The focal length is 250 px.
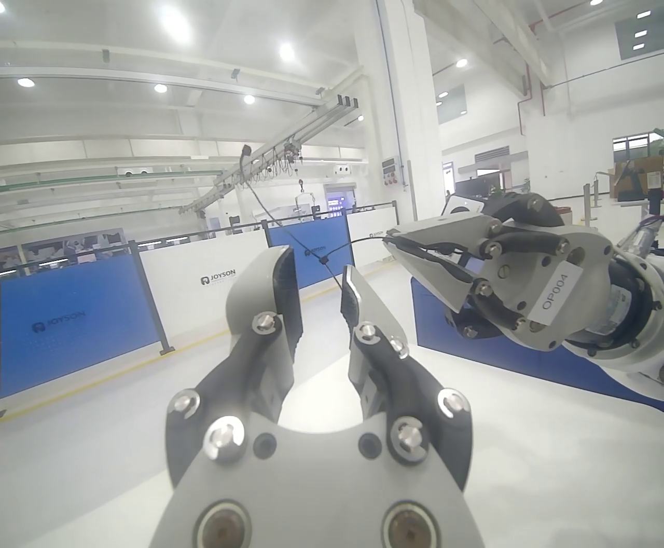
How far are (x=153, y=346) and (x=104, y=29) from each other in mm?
4013

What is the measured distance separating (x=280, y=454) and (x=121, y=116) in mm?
6019

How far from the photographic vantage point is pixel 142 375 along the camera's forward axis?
2247 mm

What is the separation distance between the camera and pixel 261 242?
318.9cm

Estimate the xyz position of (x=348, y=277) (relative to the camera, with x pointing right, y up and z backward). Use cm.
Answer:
(1.3, -0.2, -12.2)

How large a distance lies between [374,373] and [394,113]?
15.872ft

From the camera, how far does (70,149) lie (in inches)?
160.96

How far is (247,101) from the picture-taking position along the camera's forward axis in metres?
4.553

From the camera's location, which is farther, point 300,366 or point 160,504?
point 300,366

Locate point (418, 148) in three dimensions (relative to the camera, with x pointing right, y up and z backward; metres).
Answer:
(1.575, 2.066, -4.028)

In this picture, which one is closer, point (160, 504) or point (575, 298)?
point (575, 298)

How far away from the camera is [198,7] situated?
2946 millimetres

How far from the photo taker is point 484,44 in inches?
189.67

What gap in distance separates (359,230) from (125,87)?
14.190ft

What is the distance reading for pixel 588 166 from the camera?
4820mm

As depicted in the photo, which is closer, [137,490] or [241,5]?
[137,490]

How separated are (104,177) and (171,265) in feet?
11.870

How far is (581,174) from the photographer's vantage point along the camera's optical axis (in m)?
4.930

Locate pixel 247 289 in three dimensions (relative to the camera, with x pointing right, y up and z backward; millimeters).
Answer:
(-32, -7, -106)

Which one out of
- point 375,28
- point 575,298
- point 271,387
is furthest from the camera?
point 375,28

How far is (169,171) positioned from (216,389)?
6.154 meters

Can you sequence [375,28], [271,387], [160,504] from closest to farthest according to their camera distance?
[271,387] → [160,504] → [375,28]

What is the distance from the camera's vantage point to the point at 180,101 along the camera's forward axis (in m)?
4.227
